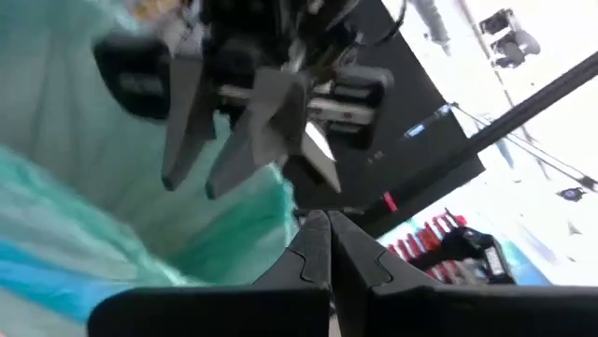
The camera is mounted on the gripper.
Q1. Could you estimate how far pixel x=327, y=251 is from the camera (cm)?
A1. 7.3cm

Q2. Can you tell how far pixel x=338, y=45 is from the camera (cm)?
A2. 26.6cm

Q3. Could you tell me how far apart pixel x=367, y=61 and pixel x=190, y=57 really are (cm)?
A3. 253.6cm

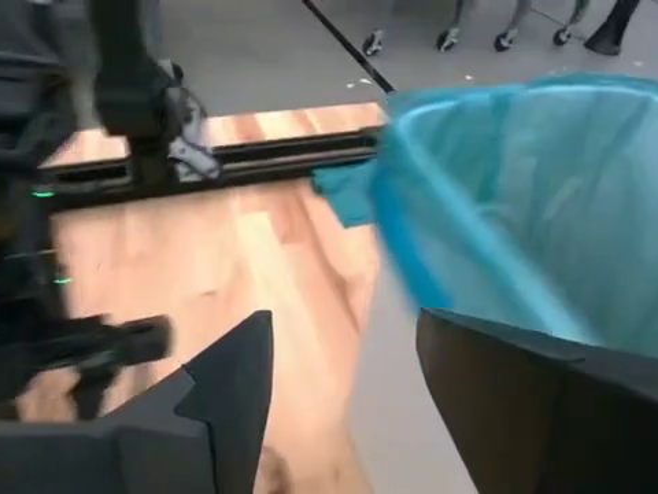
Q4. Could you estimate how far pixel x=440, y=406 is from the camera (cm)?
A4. 9.3cm

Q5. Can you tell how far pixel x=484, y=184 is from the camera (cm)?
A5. 26.1cm

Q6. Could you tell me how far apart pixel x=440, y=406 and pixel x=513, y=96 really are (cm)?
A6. 20.3cm

